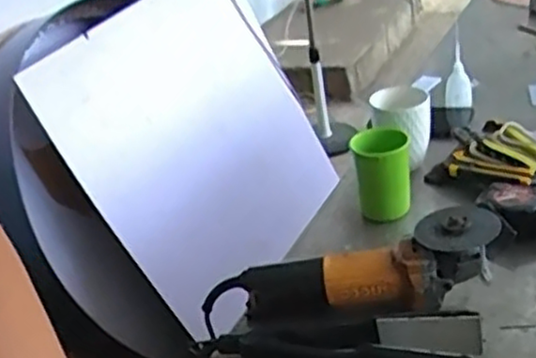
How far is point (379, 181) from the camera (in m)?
0.89
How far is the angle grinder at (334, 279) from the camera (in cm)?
76.9
